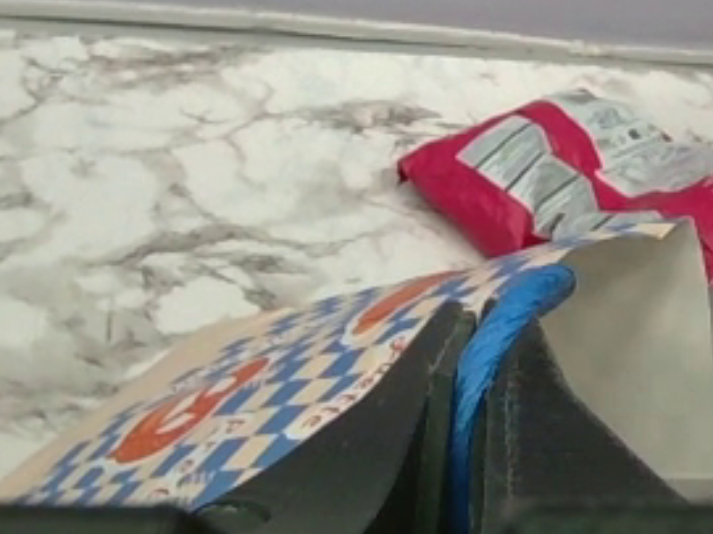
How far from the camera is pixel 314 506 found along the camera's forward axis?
79 millimetres

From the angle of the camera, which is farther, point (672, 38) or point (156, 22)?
point (672, 38)

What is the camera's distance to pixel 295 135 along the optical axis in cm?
73.3

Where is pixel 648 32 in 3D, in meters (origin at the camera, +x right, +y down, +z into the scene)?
(0.255, -0.205, 0.868)

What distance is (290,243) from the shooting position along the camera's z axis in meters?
0.667

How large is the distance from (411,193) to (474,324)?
58.0 cm

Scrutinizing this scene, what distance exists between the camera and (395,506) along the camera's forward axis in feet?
0.262

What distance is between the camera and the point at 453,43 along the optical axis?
0.833m

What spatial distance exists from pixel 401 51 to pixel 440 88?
0.051 m

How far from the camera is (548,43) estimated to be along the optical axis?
847 mm

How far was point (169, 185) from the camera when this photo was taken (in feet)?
2.257

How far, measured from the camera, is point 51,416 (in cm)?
57.1

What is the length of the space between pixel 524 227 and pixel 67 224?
278mm

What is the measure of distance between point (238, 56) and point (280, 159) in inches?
4.43

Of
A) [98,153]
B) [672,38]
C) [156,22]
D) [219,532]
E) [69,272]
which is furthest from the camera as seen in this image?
[672,38]

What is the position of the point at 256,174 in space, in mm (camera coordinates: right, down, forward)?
(-64, -62, 703)

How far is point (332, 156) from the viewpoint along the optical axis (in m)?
0.724

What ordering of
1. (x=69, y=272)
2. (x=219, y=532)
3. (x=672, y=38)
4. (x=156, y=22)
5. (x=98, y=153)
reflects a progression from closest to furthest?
1. (x=219, y=532)
2. (x=69, y=272)
3. (x=98, y=153)
4. (x=156, y=22)
5. (x=672, y=38)

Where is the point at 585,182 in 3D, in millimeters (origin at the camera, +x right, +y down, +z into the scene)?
(152, -56, 671)

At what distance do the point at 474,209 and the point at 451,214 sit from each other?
0.073 ft

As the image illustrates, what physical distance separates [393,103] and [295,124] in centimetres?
7.8
